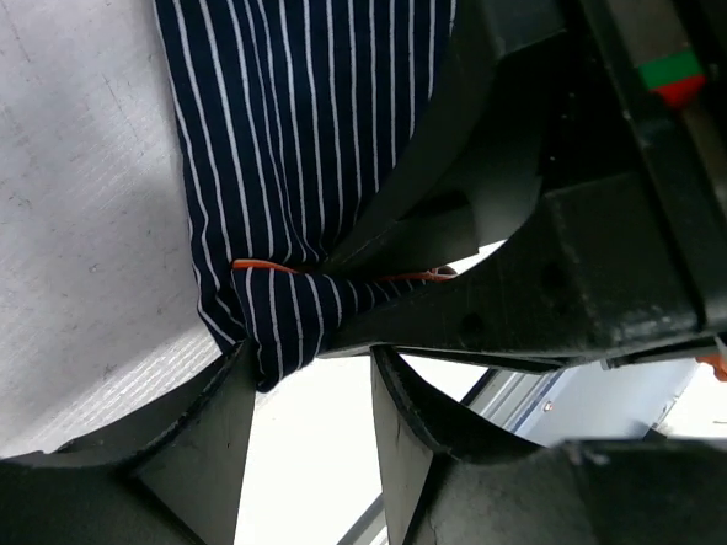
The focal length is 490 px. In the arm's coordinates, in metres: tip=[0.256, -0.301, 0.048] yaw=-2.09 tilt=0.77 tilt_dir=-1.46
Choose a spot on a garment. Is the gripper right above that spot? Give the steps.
Garment: at (301, 90)
Going straight down, the gripper lands at: (257, 305)
Gap right in the image ≈ 0.016 m
Gap up in the image ≈ 0.071 m
Image right, in the arm's axes = (cos(yaw), sin(yaw)) = (cos(-2.09), sin(-2.09)) = (-0.496, -0.868)
Image up, in the arm's axes = (-sin(yaw), cos(yaw)) = (0.868, -0.496)
Move = gap right × image right + gap up × image up = 0.016 × (-0.496, -0.868) + 0.071 × (0.868, -0.496) = (0.054, -0.049) m
New position = tip + move = (0.256, -0.301) + (0.054, -0.049) = (0.310, -0.350) m
Distance to move = √(0.054² + (-0.049)²) = 0.073 m
Lined up (within 0.02 m)? 0.073 ≥ 0.02, so no
